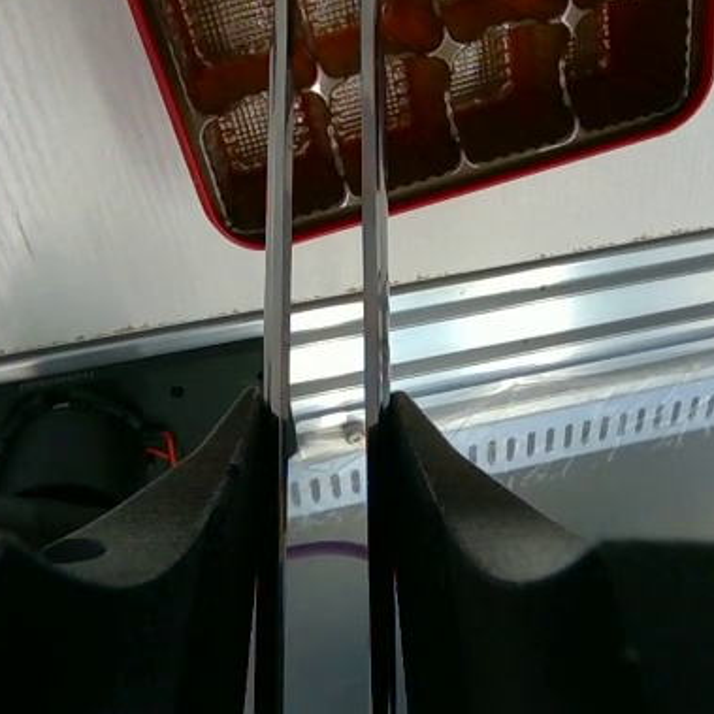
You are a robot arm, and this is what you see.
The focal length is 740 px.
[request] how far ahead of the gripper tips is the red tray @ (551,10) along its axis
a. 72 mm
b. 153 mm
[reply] b. 153 mm
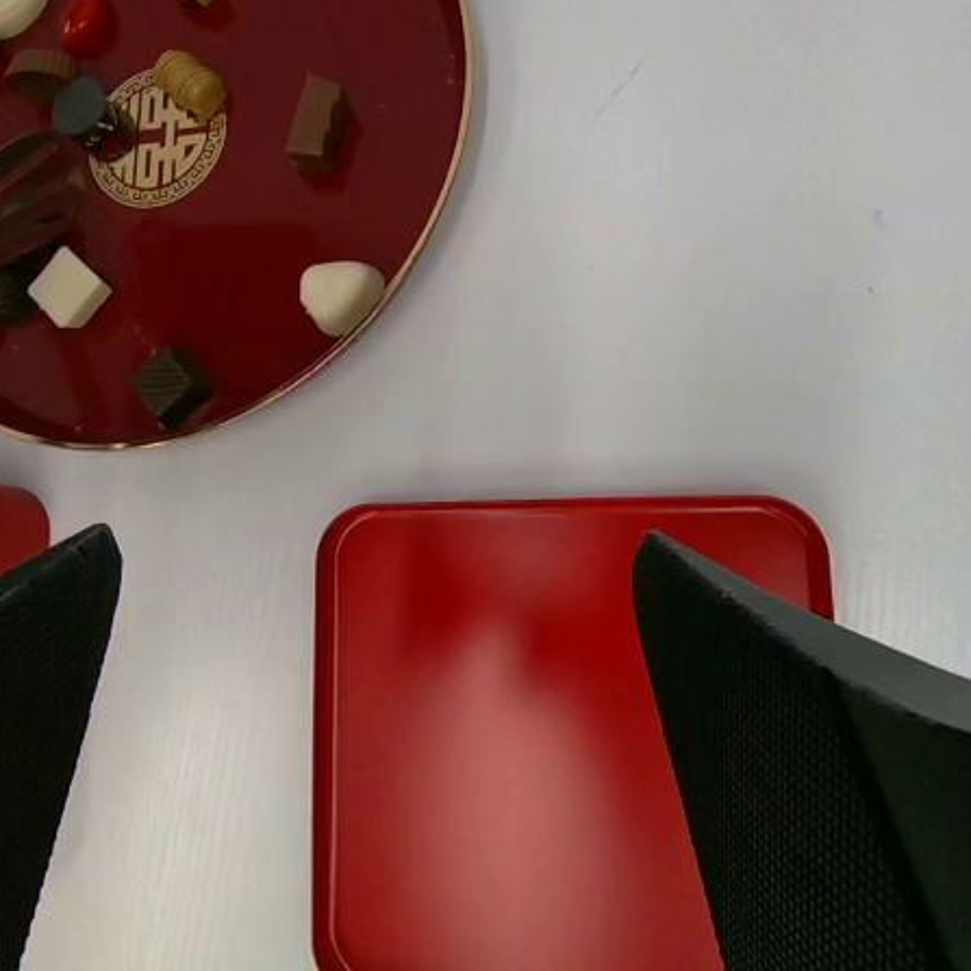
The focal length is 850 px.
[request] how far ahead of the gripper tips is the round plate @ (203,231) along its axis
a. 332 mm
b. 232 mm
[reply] b. 232 mm
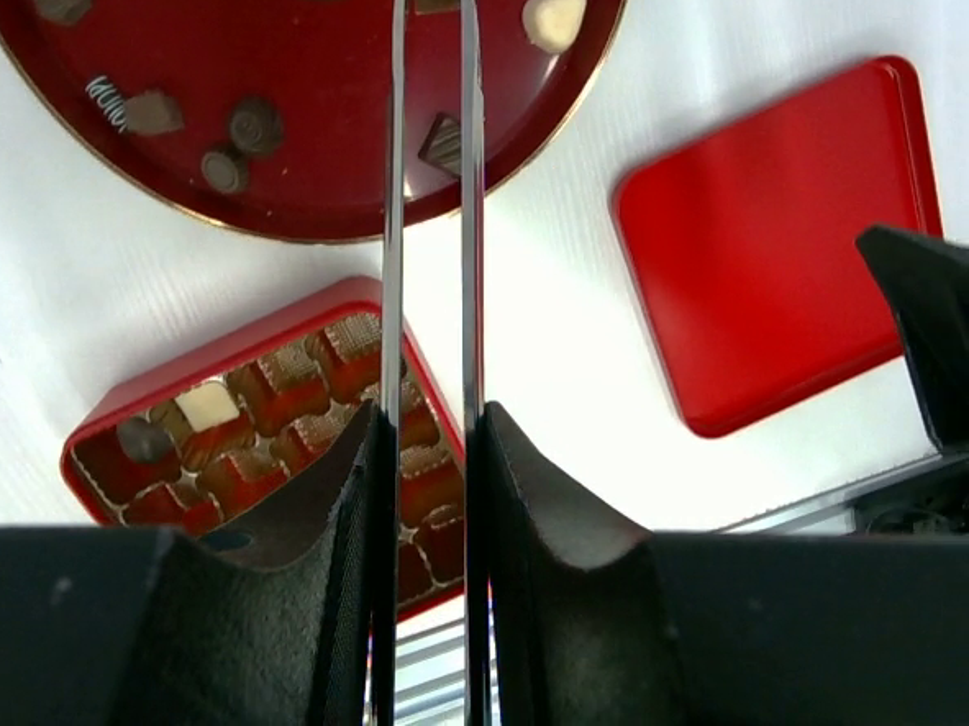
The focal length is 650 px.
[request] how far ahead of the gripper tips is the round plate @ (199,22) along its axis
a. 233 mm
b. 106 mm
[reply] a. 233 mm
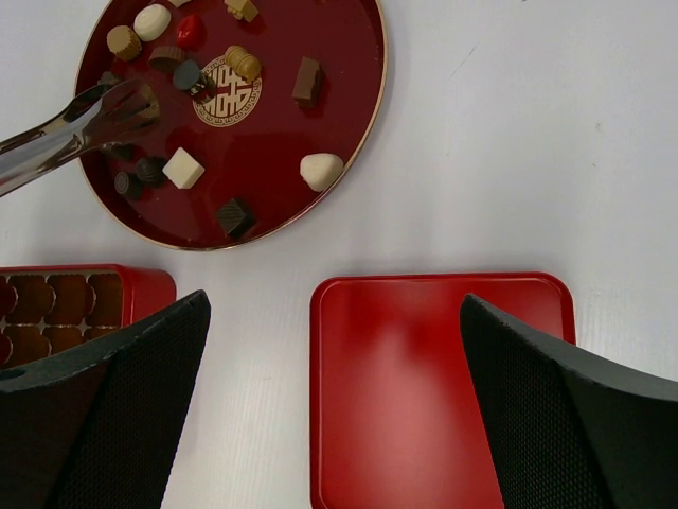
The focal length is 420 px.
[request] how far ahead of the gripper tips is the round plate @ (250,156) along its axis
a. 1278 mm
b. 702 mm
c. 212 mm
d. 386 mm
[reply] c. 212 mm
